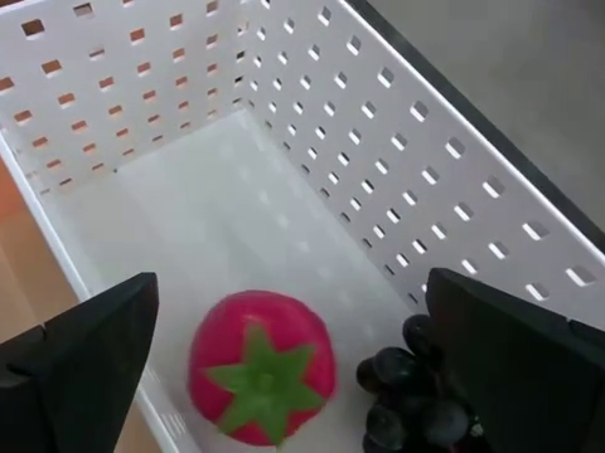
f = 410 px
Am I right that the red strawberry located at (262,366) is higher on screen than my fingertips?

No.

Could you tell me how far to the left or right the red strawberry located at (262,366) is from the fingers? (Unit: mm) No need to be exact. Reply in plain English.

Close to 11 mm to the left.

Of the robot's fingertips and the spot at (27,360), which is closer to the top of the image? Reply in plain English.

The robot's fingertips are closer to the top edge than the spot at (27,360).

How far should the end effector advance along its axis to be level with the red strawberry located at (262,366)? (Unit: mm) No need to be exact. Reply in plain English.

I'd say 18 mm.

